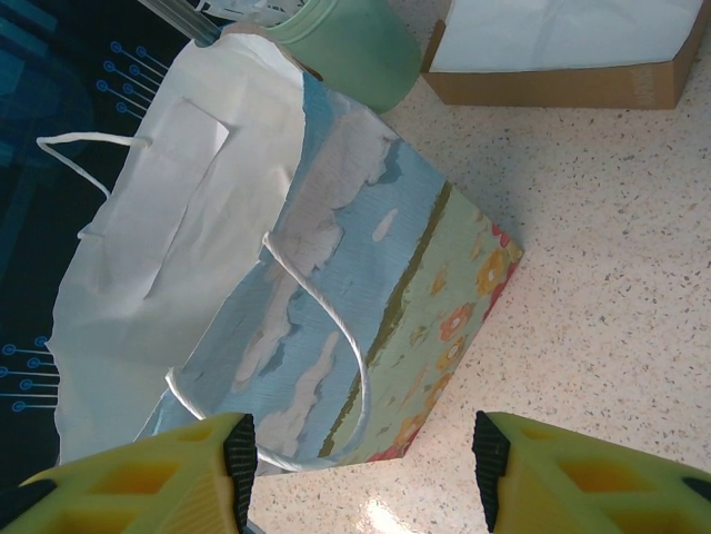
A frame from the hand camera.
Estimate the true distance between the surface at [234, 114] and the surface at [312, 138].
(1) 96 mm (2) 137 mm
(2) 137 mm

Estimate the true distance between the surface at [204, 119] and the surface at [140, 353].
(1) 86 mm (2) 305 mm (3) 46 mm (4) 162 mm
(4) 162 mm

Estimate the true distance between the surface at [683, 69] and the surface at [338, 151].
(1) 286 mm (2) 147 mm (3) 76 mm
(1) 286 mm

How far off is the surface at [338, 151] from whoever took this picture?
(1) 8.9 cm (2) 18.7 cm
(2) 18.7 cm

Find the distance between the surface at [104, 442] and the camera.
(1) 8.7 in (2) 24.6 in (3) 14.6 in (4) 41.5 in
(1) 8.7 in

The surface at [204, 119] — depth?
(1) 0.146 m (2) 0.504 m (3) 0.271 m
(3) 0.271 m

